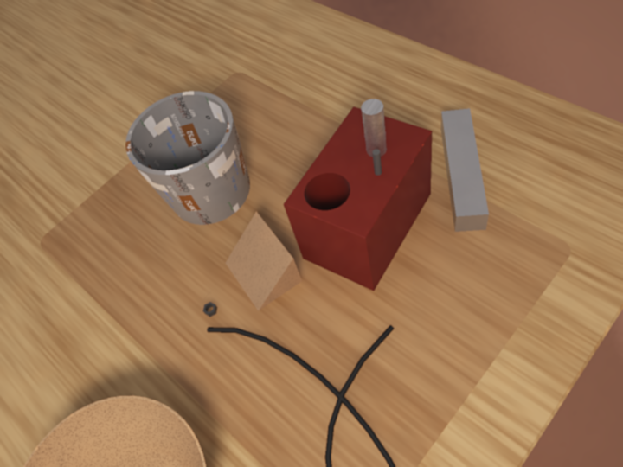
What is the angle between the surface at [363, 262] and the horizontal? 90 deg
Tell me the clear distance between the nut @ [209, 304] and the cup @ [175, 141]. 7.8 centimetres
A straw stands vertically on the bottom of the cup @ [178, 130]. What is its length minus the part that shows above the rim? 7.5 centimetres
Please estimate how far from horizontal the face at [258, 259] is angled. 41 deg
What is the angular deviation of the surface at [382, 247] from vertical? 0 deg
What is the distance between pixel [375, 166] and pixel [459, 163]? 10.4 centimetres
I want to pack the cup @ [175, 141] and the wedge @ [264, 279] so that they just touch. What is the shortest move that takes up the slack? 3.6 centimetres
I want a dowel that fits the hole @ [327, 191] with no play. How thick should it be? 3.3 centimetres
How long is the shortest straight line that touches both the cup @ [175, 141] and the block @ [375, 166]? 7.1 centimetres
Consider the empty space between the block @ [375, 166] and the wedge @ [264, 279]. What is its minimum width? 1.2 centimetres
